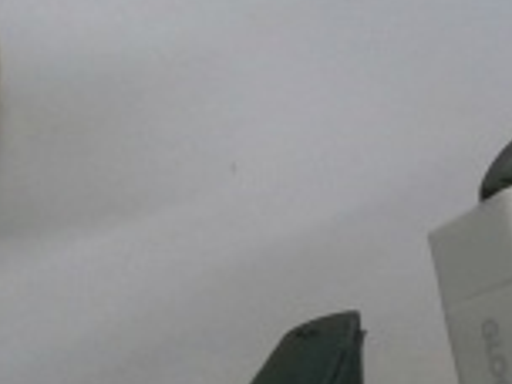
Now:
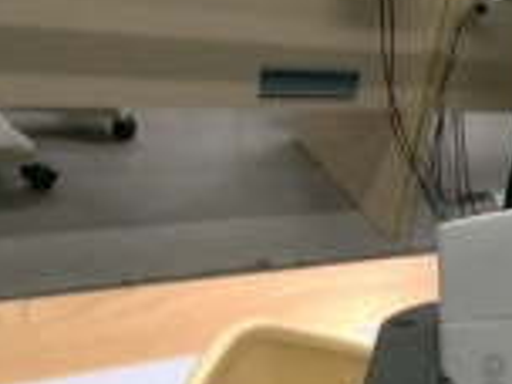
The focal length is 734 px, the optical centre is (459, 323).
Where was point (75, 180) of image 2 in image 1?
out of view
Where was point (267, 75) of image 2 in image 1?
out of view
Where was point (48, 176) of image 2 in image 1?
out of view
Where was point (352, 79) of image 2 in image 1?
out of view
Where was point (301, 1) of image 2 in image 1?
out of view
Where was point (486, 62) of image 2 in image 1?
out of view
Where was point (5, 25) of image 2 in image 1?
out of view
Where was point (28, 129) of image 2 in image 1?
out of view
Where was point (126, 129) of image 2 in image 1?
out of view
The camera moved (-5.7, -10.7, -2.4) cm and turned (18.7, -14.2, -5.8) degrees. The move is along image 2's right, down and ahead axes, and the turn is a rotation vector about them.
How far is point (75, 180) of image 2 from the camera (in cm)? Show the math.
Same point in image 1: out of view, so can't triangulate
Depth ≈ 168.0 cm
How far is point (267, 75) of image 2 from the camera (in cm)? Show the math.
Same point in image 1: out of view, so can't triangulate
Depth ≈ 139.6 cm
